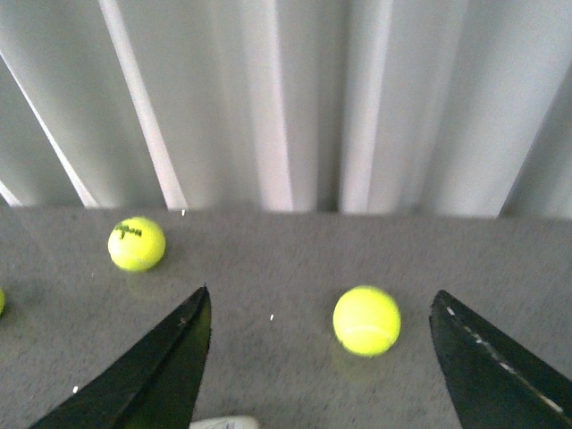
Given the spot at pixel (256, 368) and the spot at pixel (70, 81), return the one closer to the camera.
The spot at pixel (256, 368)
Give me the depth of the spot at pixel (78, 52). Measure in centimeters. Round it.
44cm
What's the range from the camera to the spot at pixel (292, 246) (centimeters)? Round it.
50cm
Could you tell me how far apart the spot at pixel (139, 138) and the spot at pixel (292, 246) really are (centimeters)? Round it.
28cm
How far back from the lens is the spot at pixel (139, 138) (centimeters)? Round it.
53cm
The spot at pixel (396, 293) — depth (centimeters)? Round it.
43cm
How far is it from the spot at pixel (396, 293) over to the spot at pixel (256, 368) (centimeters)? Round it.
18cm
